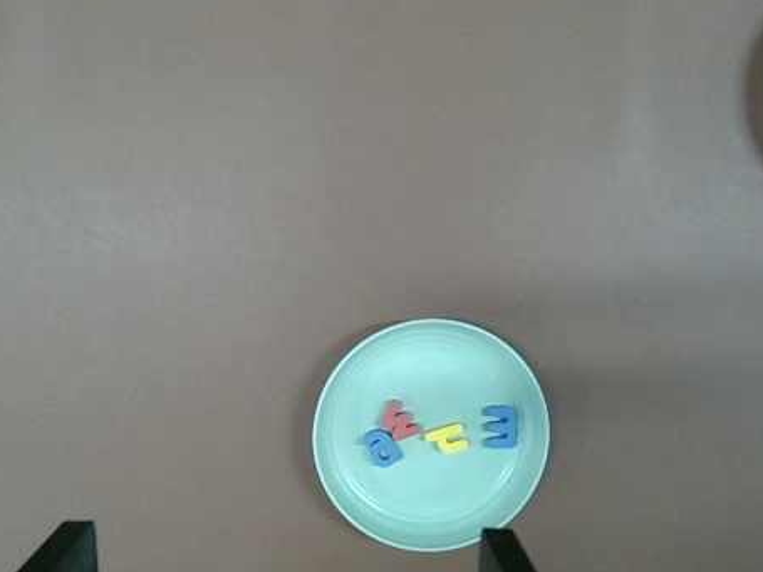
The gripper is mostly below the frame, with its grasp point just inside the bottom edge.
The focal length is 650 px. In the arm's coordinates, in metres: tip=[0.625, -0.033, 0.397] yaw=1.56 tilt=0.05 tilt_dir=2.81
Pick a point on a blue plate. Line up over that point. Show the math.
Blue plate: pixel (420, 482)
Spot straight below the gripper: (312, 367)
Error right in the picture ≈ 0.093 m
Error up in the picture ≈ -0.102 m
Picture right, in the arm's axes = (cos(yaw), sin(yaw)) = (cos(1.56), sin(1.56)) = (0.011, 1.000)
Picture up, in the arm's axes = (-sin(yaw), cos(yaw)) = (-1.000, 0.011)
Move = error right × picture right + error up × picture up = 0.093 × (0.011, 1.000) + (-0.102) × (-1.000, 0.011) = (0.103, 0.092) m
Goal = tip + move = (0.625, -0.033) + (0.103, 0.092) = (0.728, 0.059) m
Distance to move = √(0.103² + 0.092²) = 0.138 m
Already lined up (within 0.02 m)? 0.138 ≥ 0.02, so no
